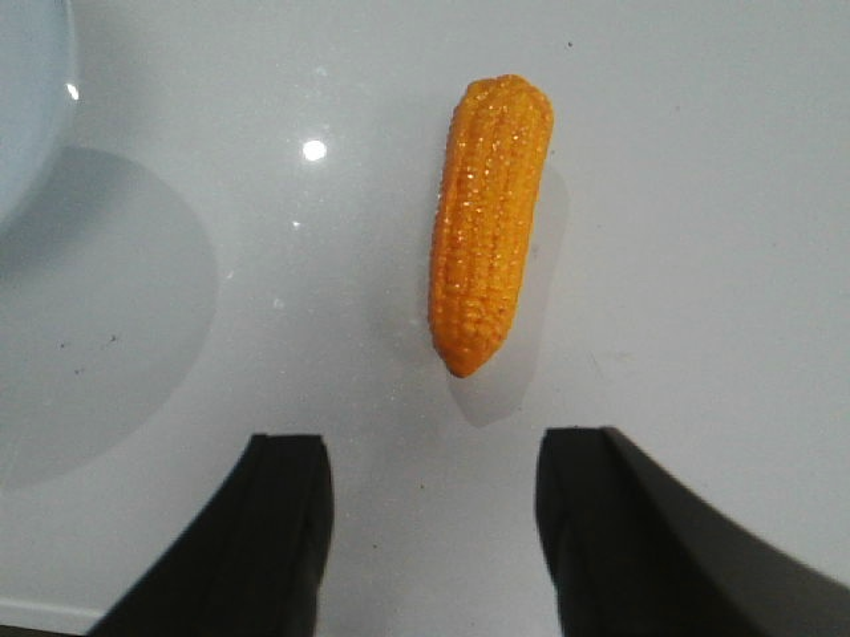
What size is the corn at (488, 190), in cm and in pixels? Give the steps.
Actual size ≈ 13.4 cm
Edge pixels: (452, 373), (511, 76)
Size in pixels = √((511 - 452)² + (373 - 76)²) = 303 px
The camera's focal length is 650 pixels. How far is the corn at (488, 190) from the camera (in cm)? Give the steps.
Depth = focal length · actual size / size in pixels = 650 · 13.4 / 303 = 28.7 cm
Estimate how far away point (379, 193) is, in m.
0.324
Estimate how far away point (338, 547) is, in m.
0.273
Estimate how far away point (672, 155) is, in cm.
32.2
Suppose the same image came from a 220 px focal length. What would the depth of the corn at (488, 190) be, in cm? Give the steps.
Depth = focal length · actual size / size in pixels = 220 · 13.4 / 303 = 9.7 cm
